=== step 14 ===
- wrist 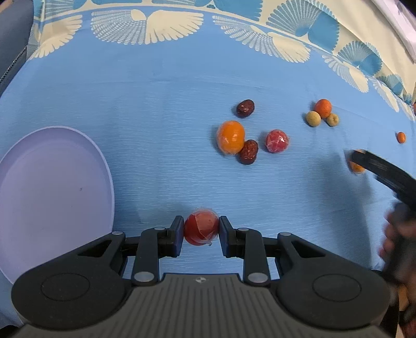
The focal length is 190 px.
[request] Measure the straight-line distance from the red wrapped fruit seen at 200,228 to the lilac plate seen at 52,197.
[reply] approximately 174 millimetres
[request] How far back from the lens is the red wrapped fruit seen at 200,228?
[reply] approximately 137 millimetres
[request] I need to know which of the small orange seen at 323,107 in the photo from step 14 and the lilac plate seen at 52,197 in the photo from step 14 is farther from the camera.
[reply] the small orange
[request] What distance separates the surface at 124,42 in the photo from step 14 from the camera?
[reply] approximately 294 millimetres
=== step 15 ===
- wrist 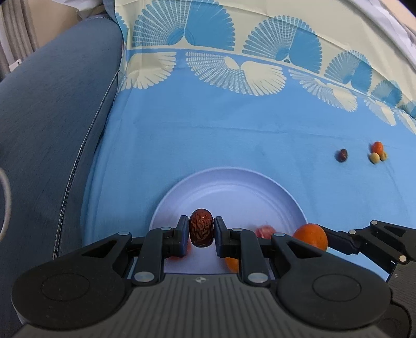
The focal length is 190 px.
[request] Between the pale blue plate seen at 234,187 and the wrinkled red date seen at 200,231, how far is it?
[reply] approximately 132 millimetres
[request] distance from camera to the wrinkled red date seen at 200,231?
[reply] approximately 135 millimetres
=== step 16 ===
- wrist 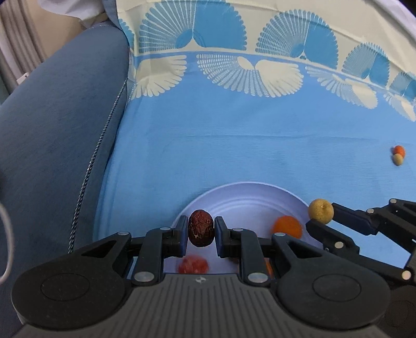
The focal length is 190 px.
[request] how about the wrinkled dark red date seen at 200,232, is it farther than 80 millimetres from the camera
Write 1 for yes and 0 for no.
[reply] 1
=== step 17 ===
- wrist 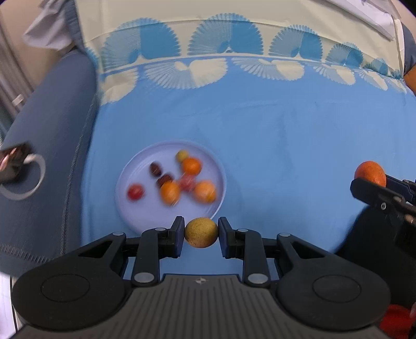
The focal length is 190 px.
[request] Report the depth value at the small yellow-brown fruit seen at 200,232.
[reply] approximately 129 millimetres
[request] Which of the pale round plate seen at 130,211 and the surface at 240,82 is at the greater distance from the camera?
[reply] the surface at 240,82
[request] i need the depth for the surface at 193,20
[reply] approximately 479 millimetres
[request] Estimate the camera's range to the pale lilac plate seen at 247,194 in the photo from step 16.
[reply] approximately 235 millimetres
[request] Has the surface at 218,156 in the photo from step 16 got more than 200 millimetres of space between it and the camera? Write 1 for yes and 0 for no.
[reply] 1
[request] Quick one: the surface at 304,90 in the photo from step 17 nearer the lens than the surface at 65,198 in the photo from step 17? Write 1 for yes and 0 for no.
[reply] 0
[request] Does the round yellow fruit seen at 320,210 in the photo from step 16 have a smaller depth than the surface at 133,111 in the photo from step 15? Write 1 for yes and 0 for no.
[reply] 1
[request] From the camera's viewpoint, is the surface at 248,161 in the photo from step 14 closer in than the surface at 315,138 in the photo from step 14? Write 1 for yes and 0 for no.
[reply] 1
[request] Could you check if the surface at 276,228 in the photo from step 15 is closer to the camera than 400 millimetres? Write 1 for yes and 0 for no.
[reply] 1
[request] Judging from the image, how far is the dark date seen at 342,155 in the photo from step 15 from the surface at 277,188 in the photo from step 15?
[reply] approximately 200 millimetres
